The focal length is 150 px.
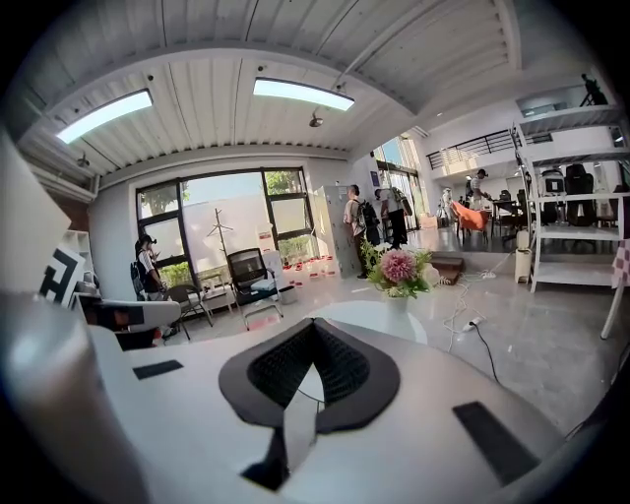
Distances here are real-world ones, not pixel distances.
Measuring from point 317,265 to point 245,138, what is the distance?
257.3cm

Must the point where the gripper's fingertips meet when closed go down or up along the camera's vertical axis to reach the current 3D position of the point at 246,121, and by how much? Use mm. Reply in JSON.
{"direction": "up", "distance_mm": 1879}

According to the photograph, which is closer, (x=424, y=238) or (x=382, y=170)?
(x=424, y=238)

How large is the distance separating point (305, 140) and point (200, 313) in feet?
11.882

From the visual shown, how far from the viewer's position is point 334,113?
1862 millimetres

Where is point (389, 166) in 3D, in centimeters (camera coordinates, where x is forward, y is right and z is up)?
(420.2, 229.8, 263.1)

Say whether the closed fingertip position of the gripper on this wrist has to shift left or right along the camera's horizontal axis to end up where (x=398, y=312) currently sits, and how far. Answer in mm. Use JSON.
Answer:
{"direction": "right", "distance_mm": 188}

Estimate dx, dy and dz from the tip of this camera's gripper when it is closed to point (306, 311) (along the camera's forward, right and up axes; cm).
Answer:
(174.2, -14.4, -77.6)

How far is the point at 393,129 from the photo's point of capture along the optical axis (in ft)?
6.856

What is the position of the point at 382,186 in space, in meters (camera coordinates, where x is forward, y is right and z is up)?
(3.885, 1.833, 1.760)

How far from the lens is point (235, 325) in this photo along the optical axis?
1697mm

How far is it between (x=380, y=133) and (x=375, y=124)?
206mm

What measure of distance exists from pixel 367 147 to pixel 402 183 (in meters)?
2.555

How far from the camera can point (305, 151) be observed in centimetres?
271.9

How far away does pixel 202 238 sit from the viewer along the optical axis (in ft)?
7.393

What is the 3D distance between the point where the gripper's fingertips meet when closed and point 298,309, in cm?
199.6

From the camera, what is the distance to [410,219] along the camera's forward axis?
189.96 inches

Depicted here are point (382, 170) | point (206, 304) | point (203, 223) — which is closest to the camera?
point (206, 304)

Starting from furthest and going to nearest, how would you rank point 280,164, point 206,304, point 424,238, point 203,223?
point 424,238, point 280,164, point 203,223, point 206,304

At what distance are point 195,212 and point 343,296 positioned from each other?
2892mm

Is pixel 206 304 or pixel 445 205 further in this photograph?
pixel 445 205

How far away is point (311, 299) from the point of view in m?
2.151

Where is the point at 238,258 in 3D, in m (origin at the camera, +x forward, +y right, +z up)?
(1.879, -1.080, -0.140)

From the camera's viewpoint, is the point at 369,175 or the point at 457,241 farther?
the point at 369,175

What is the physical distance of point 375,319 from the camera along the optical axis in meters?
0.510

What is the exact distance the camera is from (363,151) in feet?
9.349

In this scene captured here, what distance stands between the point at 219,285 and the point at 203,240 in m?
0.852
